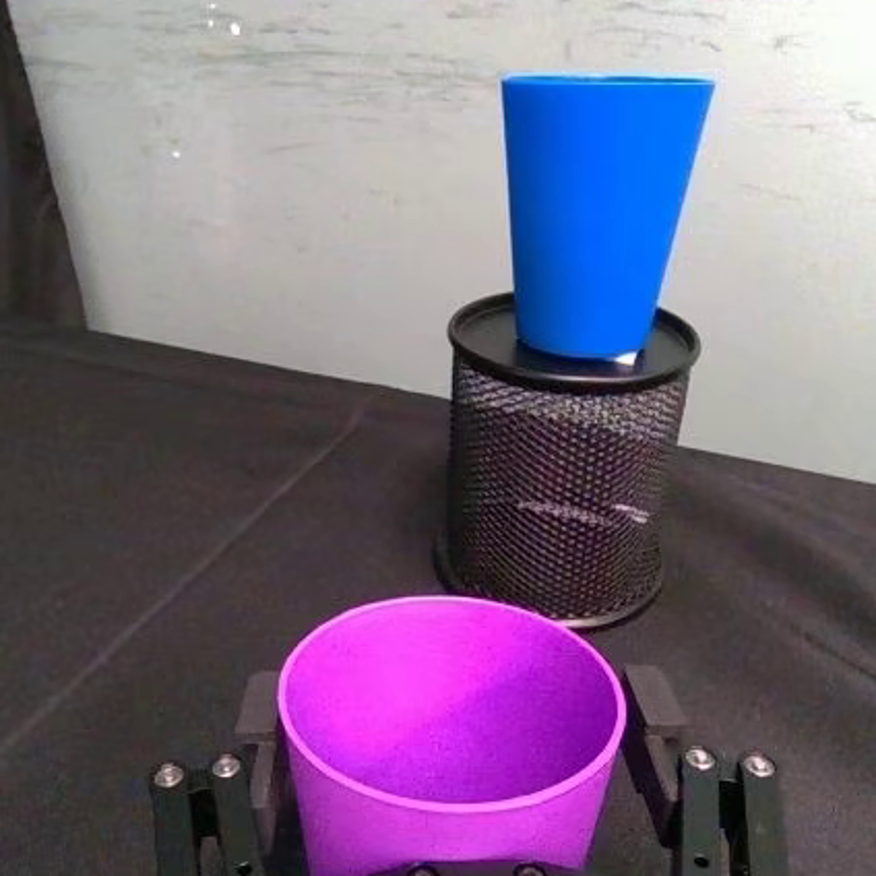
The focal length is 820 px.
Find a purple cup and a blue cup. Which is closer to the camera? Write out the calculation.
Purple cup: at (453, 726), depth ≈ 16.5 cm
Blue cup: at (600, 147), depth ≈ 22.6 cm
Comparison: 16.5 < 22.6
Answer: purple cup
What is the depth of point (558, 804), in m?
0.117
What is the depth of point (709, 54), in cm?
56.7
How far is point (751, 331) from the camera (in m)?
0.634
